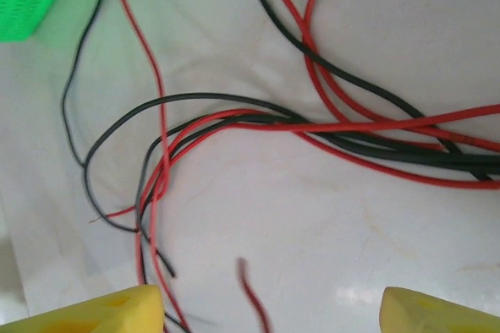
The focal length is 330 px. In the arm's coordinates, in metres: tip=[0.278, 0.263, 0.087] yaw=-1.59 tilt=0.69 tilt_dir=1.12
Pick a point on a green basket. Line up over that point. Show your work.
Green basket: pixel (25, 1)
Where the gripper would land: (370, 231)
Gap right in the image ≈ -0.283 m
Gap up in the image ≈ 0.144 m
Image right, in the arm's axes = (cos(yaw), sin(yaw)) = (cos(-1.59), sin(-1.59)) = (-0.019, -1.000)
Image up, in the arm's axes = (-sin(yaw), cos(yaw)) = (1.000, -0.019)
Move = gap right × image right + gap up × image up = -0.283 × (-0.019, -1.000) + 0.144 × (1.000, -0.019) = (0.149, 0.280) m
New position = tip + move = (0.278, 0.263) + (0.149, 0.280) = (0.427, 0.543) m
Distance to move = √(0.149² + 0.280²) = 0.317 m
Lined up before moving (within 0.02 m)? 0.317 ≥ 0.02, so no
